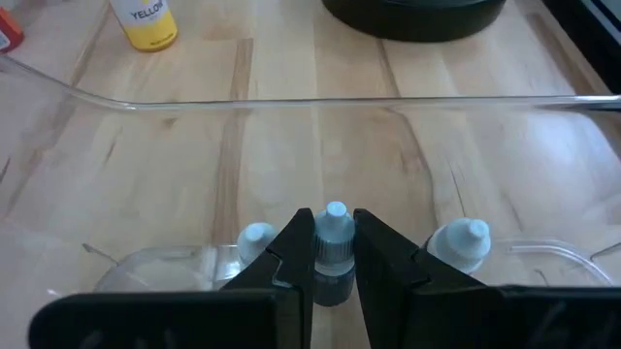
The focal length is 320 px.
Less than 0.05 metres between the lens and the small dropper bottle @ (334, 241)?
No.

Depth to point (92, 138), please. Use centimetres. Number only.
18.4

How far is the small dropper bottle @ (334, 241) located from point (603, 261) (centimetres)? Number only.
13.7

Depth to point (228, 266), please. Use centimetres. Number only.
14.3

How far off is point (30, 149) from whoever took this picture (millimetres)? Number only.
181

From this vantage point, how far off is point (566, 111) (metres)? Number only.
0.188

